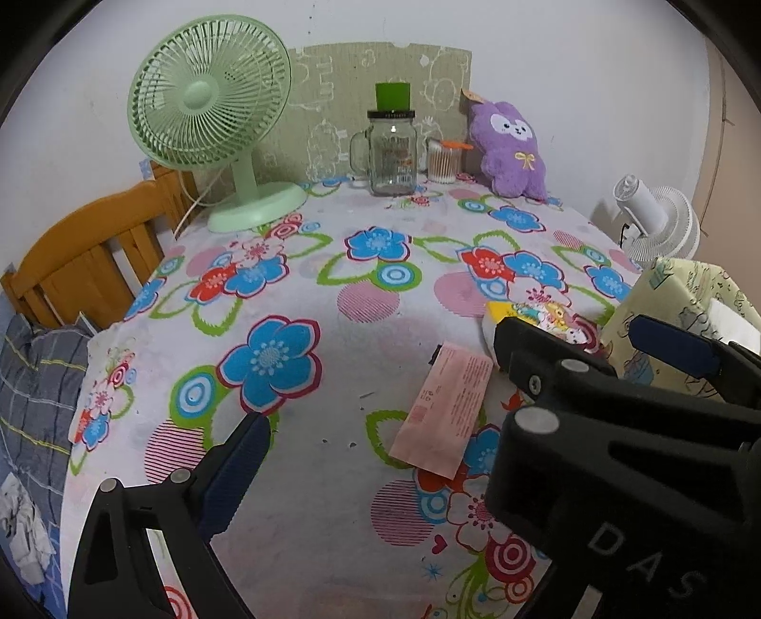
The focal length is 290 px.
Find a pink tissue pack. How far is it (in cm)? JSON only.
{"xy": [445, 413], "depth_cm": 16.3}
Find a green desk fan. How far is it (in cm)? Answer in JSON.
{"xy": [214, 110], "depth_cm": 21.4}
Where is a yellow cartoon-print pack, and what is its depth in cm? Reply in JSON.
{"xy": [538, 317], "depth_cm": 19.3}
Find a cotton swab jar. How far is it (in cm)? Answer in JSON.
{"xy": [443, 161], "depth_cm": 44.6}
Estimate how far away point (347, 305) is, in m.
0.244
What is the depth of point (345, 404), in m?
0.180
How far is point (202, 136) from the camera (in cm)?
23.5
